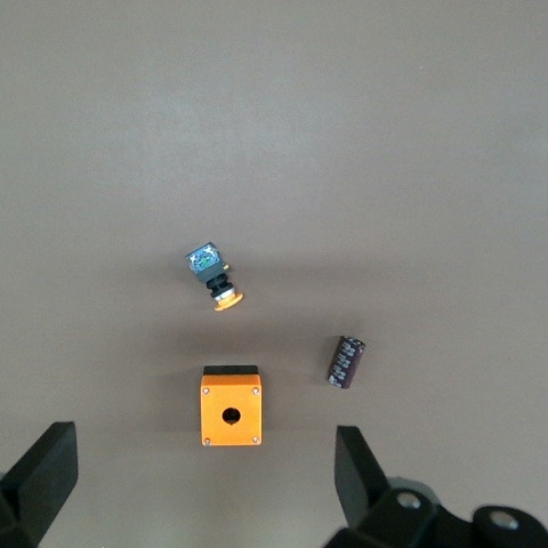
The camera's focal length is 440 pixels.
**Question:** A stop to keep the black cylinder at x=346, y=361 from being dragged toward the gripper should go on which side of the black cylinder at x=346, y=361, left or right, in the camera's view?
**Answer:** left

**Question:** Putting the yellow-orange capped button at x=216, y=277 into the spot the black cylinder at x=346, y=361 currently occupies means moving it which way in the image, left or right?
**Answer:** right

